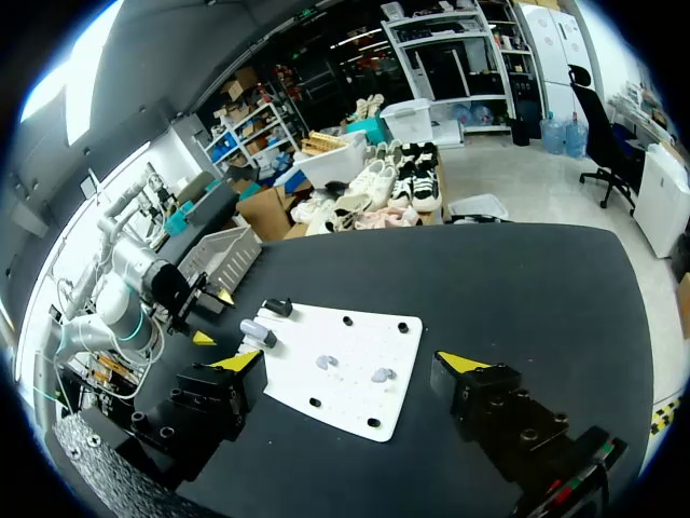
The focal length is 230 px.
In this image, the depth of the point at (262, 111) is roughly 111.6 in.
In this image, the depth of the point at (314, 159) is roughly 44.9 in.
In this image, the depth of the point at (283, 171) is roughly 125.6 in.
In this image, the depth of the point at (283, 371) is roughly 11.8 in.
